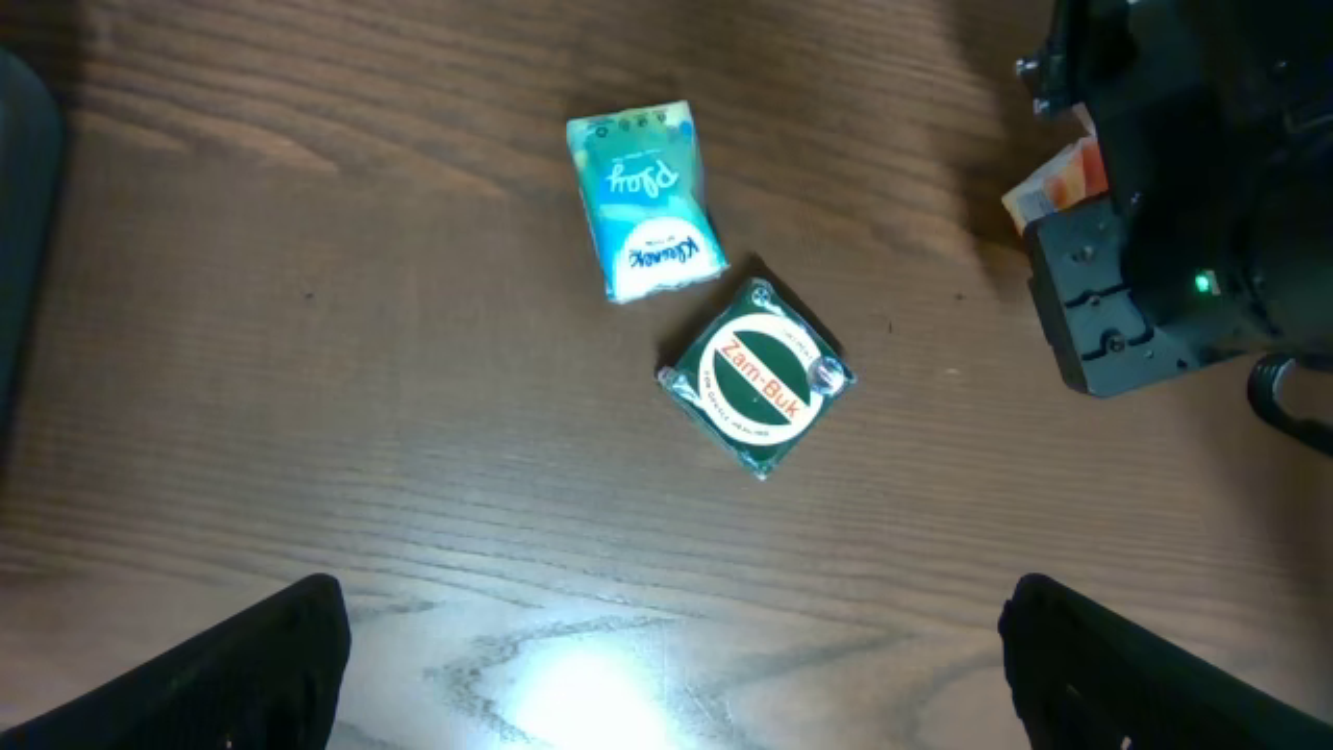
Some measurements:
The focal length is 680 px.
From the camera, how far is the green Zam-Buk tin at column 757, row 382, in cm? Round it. 29 centimetres.
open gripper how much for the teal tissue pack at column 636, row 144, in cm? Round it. 5 centimetres.
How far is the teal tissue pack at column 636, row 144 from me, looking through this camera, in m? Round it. 0.27 metres.
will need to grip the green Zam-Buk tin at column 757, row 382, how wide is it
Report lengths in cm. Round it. 6 centimetres.
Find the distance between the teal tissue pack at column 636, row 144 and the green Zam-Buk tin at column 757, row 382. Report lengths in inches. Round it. 4 inches.
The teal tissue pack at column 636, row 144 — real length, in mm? 74 millimetres.
